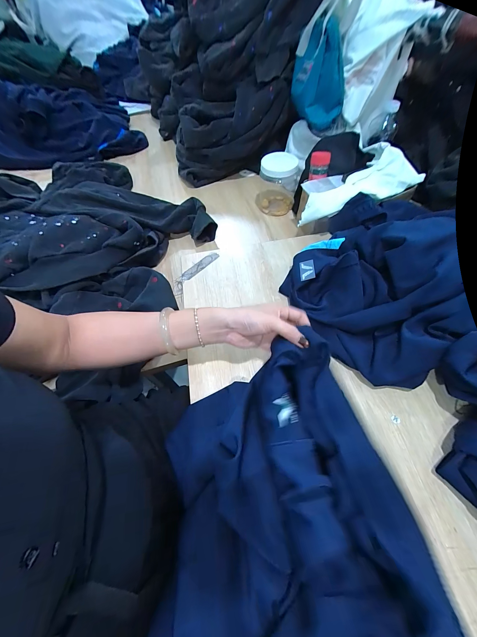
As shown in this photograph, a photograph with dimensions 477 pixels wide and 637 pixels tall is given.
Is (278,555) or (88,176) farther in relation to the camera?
(88,176)

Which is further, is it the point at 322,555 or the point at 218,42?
the point at 218,42

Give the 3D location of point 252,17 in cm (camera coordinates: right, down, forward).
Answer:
(3.5, -77.8, 62.8)

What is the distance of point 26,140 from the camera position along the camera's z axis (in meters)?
0.82

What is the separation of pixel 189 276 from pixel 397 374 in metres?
0.42

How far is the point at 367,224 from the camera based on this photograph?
47.1cm

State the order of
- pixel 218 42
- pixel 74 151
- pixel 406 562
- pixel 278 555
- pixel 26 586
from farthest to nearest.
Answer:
1. pixel 74 151
2. pixel 218 42
3. pixel 278 555
4. pixel 406 562
5. pixel 26 586

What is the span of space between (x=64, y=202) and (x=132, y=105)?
0.88 metres

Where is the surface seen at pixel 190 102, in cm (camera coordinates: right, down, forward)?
(-13.6, -61.2, 68.7)

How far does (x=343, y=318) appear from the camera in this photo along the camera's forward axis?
1.313ft

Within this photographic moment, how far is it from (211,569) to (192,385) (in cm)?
22.0

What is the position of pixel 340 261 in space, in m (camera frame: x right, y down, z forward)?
(0.181, -0.100, 0.430)

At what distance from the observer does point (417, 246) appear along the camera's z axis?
14.96 inches

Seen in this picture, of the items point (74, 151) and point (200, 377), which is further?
point (74, 151)

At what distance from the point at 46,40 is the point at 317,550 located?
2026 millimetres

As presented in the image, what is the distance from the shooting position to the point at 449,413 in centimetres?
36.0

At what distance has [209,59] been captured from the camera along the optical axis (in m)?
0.67

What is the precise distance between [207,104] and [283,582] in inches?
38.71

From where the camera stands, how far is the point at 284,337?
1.094ft

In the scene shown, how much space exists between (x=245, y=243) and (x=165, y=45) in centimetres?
86.7

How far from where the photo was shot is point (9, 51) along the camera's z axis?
1.05m

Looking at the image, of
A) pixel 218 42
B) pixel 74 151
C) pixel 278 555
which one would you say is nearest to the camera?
pixel 278 555

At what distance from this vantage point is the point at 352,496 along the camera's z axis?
260mm
